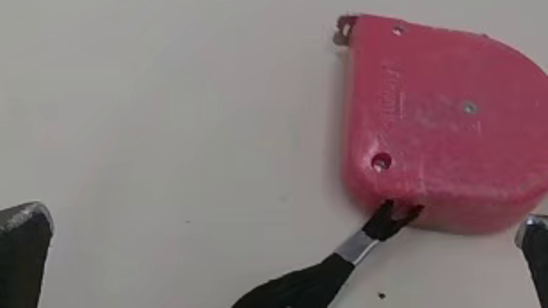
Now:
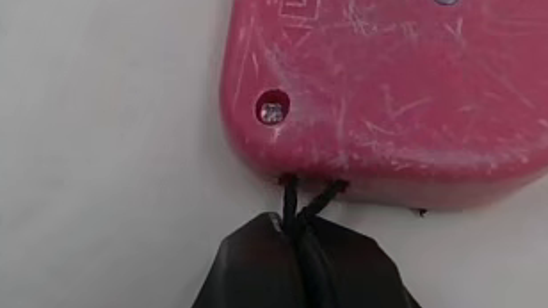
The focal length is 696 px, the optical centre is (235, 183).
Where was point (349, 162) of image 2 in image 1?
moved
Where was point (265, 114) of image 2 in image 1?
moved
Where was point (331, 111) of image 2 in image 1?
moved
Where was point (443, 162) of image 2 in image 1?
moved
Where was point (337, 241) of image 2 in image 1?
on the gripper
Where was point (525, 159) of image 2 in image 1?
moved
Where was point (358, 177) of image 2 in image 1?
on the gripper
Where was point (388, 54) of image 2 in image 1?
moved
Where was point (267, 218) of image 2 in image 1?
on the gripper
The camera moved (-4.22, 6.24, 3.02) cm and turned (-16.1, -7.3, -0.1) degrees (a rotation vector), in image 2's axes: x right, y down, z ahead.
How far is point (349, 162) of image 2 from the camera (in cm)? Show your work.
In image 1: it moved, so can't triangulate
Depth by eye: about 9.1 cm
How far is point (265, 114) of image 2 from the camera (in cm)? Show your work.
In image 1: it moved, so can't triangulate
Depth by eye: about 9.3 cm
